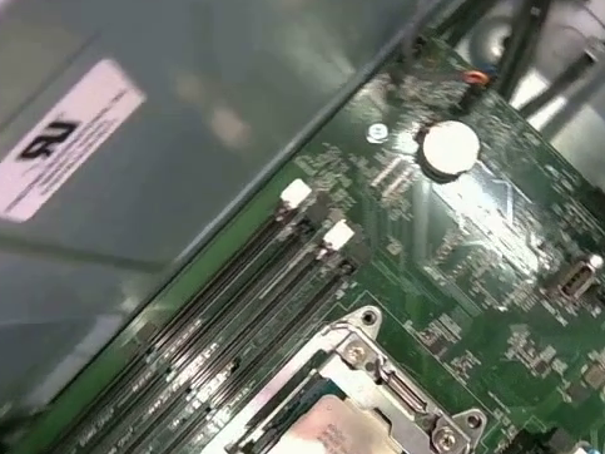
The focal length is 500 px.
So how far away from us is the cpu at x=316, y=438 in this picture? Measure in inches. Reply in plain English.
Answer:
In camera coordinates, the cpu at x=316, y=438 has a depth of 7.1 in.
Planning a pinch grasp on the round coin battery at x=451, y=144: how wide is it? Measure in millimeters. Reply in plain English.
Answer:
The round coin battery at x=451, y=144 measures 23 mm across.
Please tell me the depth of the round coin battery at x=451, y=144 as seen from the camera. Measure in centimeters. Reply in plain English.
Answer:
The round coin battery at x=451, y=144 sits 18.3 cm from the camera.
